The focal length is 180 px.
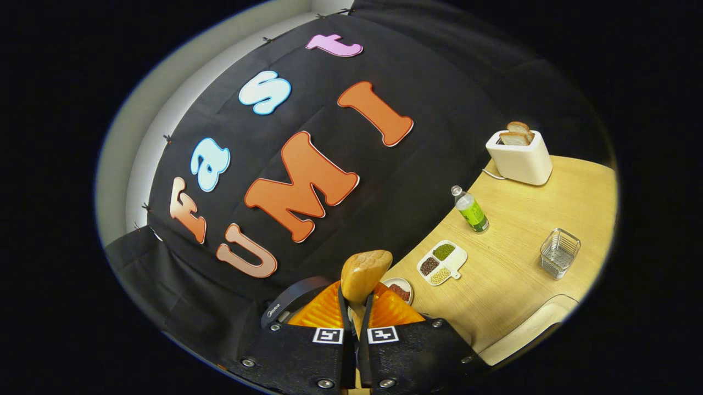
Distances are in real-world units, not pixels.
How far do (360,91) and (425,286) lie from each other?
808mm

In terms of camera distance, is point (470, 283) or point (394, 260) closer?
point (470, 283)

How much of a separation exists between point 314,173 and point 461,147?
2.009ft

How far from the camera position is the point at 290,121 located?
21.23 inches

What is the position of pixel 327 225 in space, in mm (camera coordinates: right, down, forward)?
(-93, 104, 654)

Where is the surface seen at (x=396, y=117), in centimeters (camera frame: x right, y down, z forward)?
(16.4, -35.4, 56.6)

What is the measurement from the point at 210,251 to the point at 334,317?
940 millimetres

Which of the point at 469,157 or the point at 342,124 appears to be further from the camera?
the point at 469,157

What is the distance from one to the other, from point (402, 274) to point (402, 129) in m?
0.634

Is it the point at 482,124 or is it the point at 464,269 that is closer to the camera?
the point at 464,269

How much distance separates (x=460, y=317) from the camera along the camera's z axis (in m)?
0.285

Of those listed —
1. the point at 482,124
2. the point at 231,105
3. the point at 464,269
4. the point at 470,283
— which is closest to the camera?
the point at 470,283

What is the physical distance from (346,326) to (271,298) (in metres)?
0.992

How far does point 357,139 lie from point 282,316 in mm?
601

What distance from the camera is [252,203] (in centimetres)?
59.5

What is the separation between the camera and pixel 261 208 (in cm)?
60.8

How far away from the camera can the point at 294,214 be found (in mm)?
627

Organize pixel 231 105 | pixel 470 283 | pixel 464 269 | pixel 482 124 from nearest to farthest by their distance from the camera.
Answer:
pixel 470 283 → pixel 464 269 → pixel 231 105 → pixel 482 124

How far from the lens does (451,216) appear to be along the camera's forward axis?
25.19 inches

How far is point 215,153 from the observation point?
21.13 inches

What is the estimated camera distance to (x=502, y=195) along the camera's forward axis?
44.9 centimetres

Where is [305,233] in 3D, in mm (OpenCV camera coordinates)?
(-180, 140, 651)

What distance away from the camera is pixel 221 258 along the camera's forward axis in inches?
26.55
